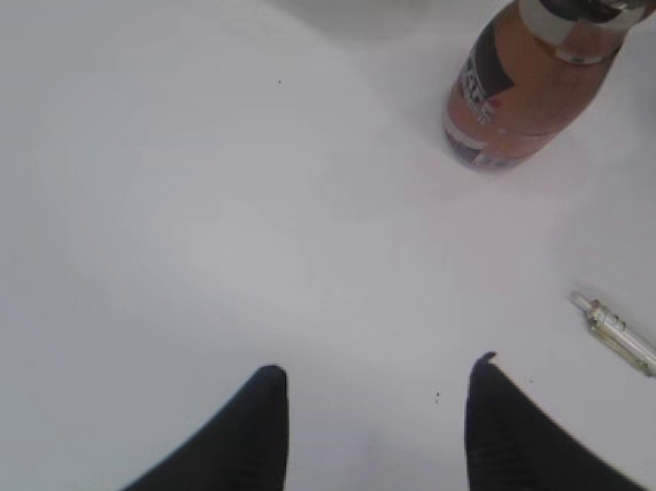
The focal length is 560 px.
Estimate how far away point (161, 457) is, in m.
0.275
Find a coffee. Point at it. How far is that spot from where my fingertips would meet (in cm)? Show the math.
Where the fingertips would meet: at (378, 405), depth ≈ 12.0 cm
Coffee: at (527, 80), depth ≈ 22.7 cm
Forward = object depth - fingertip depth = 22.7 - 12.0 = 10.7 cm
Right of the fingertips ≈ 6.2 cm
Down from the fingertips ≈ -10.2 cm
Distance = √(forward² + right² + down²) = √(10.7² + 6.2² + (-10.2)²) = 16.0 cm
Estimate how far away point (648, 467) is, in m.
0.298
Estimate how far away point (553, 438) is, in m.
0.088
